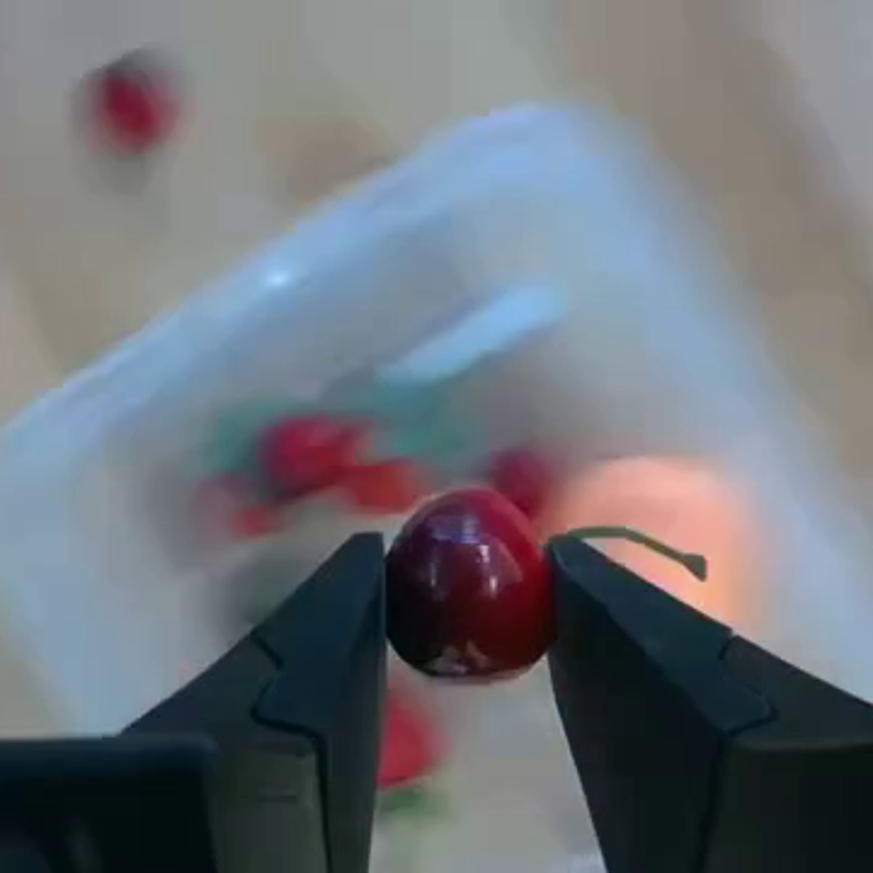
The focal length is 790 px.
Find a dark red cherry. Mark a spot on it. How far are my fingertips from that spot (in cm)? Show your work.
Where the fingertips would meet: pixel (485, 574), depth ≈ 10.9 cm
Dark red cherry: pixel (466, 561), depth ≈ 9.5 cm
Forward = object depth − fingertip depth = 9.5 − 10.9 = -1.4 cm
Right of the fingertips ≈ -0.4 cm
Down from the fingertips ≈ -0.4 cm
Distance = √(forward² + right² + down²) = √((-1.4)² + (-0.4)² + (-0.4)²) = 1.5 cm
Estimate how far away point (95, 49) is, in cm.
24.4
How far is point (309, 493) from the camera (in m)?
0.252
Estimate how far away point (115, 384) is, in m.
0.258
